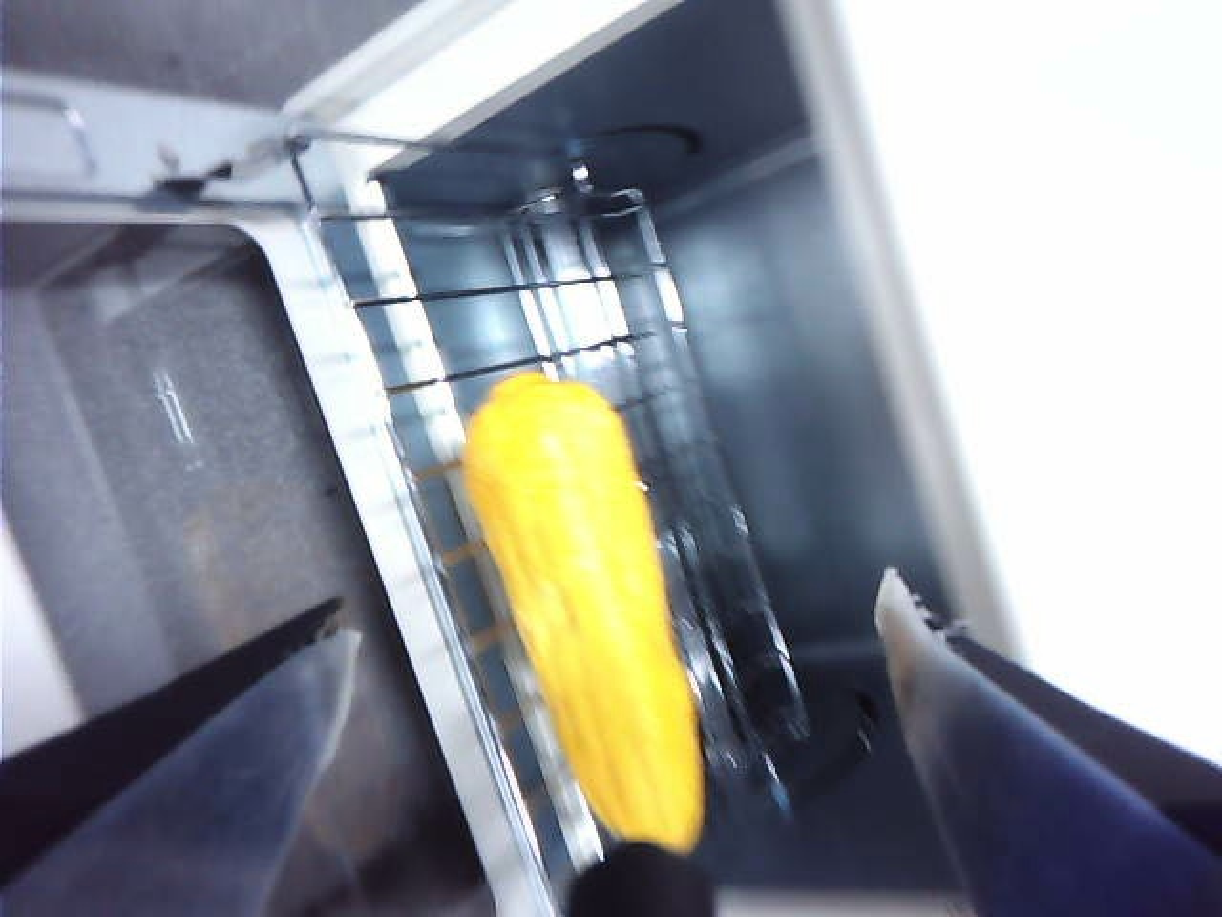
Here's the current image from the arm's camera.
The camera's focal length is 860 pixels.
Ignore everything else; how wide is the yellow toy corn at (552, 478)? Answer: 4.1 cm.
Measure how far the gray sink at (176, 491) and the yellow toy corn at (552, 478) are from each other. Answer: 11.3 cm.
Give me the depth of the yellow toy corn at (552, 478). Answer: 21.3 cm.
